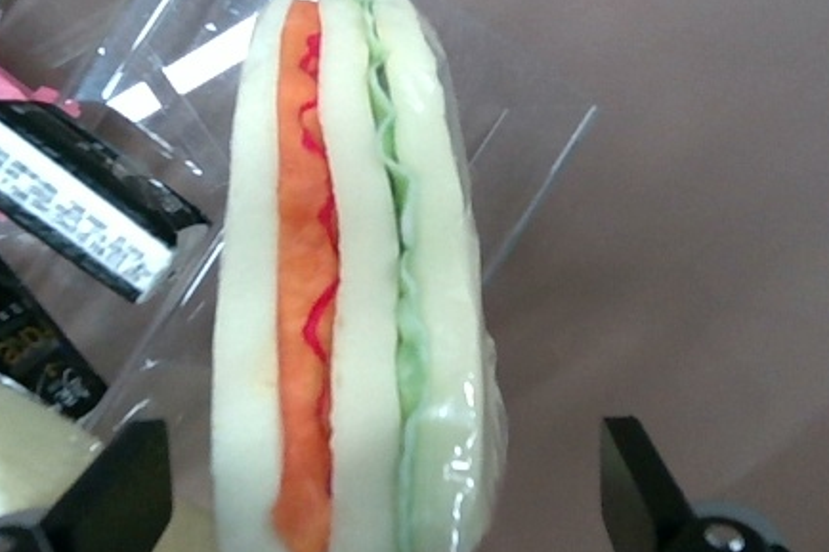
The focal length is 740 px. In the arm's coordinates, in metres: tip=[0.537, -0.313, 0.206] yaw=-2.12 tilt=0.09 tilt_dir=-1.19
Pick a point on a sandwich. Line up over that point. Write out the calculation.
Sandwich: at (356, 396)
Going straight down, the gripper lands at: (392, 425)
Error right in the picture ~ -0.006 m
Error up in the picture ~ 0.012 m
Picture right, in the arm's axes = (cos(yaw), sin(yaw)) = (cos(-2.12), sin(-2.12)) = (-0.522, -0.853)
Picture up, in the arm's axes = (-sin(yaw), cos(yaw)) = (0.853, -0.522)
Move = error right * picture right + error up * picture up = -0.006 * (-0.522, -0.853) + 0.012 * (0.853, -0.522) = (0.013, -0.001) m
Goal = tip + move = (0.537, -0.313) + (0.013, -0.001) = (0.550, -0.314) m
Length of the move = sqrt(0.013**2 + (-0.001)**2) = 0.013 m
Lined up to begin with (within 0.02 m)? 0.013 < 0.02, so yes
